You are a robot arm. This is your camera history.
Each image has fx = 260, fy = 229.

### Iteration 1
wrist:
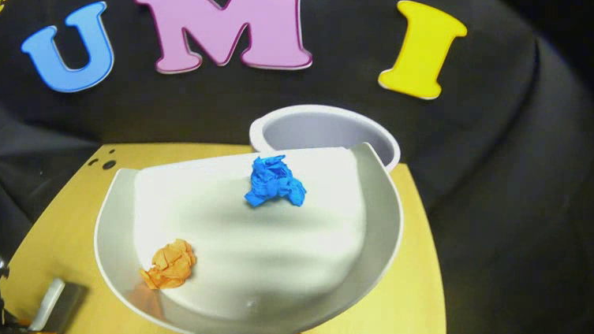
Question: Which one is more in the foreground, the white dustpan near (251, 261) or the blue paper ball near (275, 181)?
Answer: the white dustpan

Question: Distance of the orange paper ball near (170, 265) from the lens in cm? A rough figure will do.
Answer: 14 centimetres

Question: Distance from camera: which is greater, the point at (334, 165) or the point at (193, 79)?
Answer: the point at (193, 79)

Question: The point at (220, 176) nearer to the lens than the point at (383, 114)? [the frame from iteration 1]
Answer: yes


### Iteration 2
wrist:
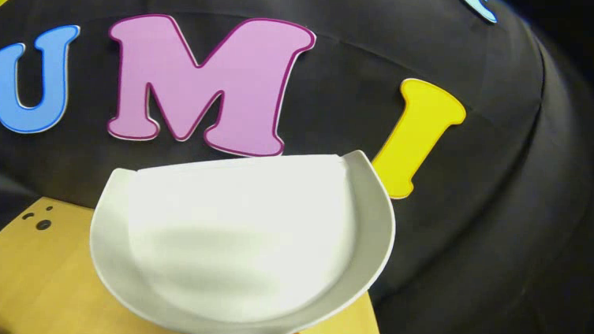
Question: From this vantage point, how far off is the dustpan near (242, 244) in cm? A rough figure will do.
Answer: 16 centimetres

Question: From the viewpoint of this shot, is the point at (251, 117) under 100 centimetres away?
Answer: yes

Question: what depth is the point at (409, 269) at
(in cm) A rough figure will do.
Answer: 64 centimetres

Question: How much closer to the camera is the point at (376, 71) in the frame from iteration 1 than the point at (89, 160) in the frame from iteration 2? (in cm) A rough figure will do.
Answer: 10 centimetres

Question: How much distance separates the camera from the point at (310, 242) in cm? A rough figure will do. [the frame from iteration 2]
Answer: 16 centimetres

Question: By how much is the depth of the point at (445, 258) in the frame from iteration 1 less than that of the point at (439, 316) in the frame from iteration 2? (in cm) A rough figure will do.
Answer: 9 centimetres

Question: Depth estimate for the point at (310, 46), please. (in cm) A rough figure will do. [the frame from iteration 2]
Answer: 39 centimetres

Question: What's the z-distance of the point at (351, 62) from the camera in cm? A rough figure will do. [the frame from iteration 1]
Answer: 36 centimetres

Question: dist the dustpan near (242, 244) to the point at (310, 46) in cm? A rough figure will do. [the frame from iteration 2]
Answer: 38 centimetres

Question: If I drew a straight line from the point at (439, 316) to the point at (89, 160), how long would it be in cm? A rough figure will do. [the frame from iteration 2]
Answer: 103 centimetres

